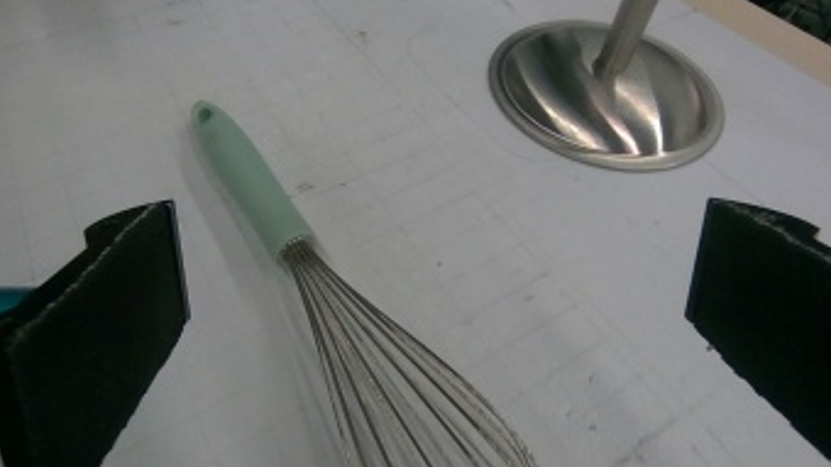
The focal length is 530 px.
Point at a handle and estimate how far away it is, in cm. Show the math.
Location: (233, 155)
Edge pixels: (229, 188), (265, 163)
Size in pixels = √((265 − 229)² + (188 − 163)²) = 44 px
True size ≈ 2.2 cm
Distance from the camera = focal length × true size ÷ size in pixels = 530 × 2.2 ÷ 44 = 26.5 cm
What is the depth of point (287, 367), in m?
0.23
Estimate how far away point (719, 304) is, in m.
0.09
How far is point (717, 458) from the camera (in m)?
0.20
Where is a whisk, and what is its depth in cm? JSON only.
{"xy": [426, 436], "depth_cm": 20.8}
